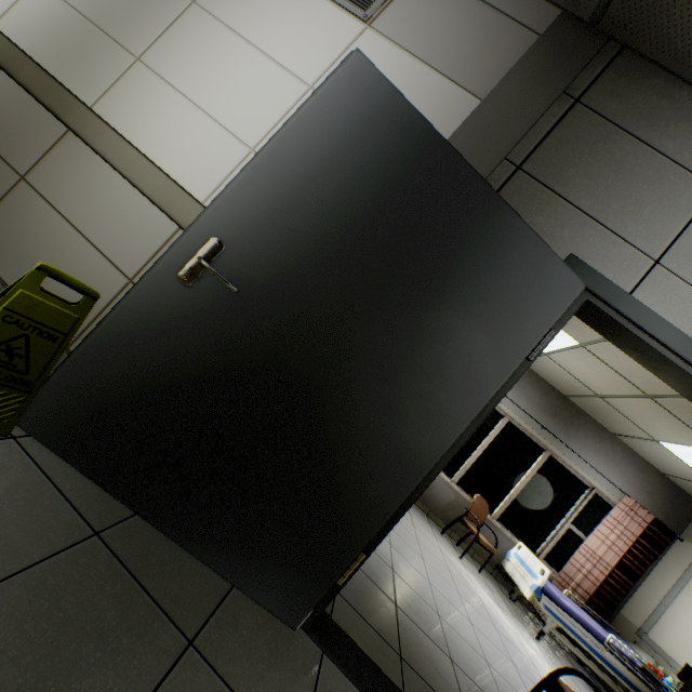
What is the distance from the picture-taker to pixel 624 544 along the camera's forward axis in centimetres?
581

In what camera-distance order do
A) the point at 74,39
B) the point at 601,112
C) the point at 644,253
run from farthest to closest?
the point at 74,39
the point at 601,112
the point at 644,253

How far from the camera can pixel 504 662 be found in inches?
121

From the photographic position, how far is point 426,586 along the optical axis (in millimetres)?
3232

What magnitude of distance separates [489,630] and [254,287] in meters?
4.16

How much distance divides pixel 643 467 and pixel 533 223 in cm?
666

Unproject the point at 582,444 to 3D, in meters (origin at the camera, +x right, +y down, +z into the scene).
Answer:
(4.24, 1.77, 6.20)

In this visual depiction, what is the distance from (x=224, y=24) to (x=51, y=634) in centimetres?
296

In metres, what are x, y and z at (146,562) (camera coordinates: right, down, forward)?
(-0.74, 0.81, 1.29)

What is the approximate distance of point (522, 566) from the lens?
16.8 feet

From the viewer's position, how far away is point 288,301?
4.71 feet

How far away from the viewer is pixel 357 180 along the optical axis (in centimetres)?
145

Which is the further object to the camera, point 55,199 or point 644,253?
point 55,199

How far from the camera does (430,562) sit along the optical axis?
13.0 feet

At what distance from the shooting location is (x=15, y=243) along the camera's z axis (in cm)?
202

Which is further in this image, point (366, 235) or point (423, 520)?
point (423, 520)

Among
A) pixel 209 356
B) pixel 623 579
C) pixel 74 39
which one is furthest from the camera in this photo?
pixel 623 579

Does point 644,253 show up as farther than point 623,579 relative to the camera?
No

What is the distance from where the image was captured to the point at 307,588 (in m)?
1.50

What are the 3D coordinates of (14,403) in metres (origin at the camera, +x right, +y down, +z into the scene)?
(-1.22, 0.21, 1.28)

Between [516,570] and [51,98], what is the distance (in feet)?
23.6

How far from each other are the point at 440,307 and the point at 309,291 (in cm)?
57

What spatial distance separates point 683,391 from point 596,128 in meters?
1.42
